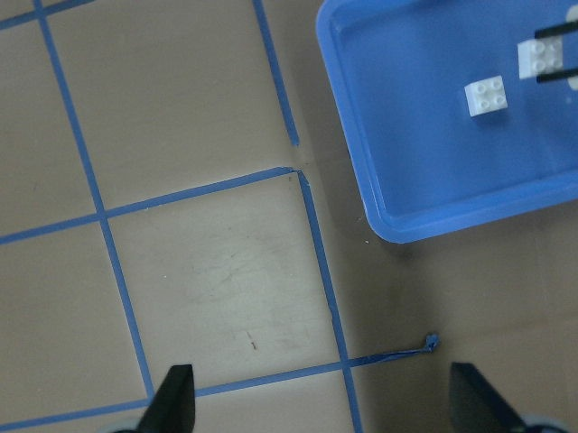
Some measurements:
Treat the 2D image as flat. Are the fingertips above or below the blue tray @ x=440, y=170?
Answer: Below
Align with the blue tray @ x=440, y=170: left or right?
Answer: Right
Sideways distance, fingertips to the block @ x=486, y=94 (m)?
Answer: 0.193 meters right
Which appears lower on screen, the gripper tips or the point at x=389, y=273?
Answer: The gripper tips
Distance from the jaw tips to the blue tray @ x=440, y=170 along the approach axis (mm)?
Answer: 316 millimeters
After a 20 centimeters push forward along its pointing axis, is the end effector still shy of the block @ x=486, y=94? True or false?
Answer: True
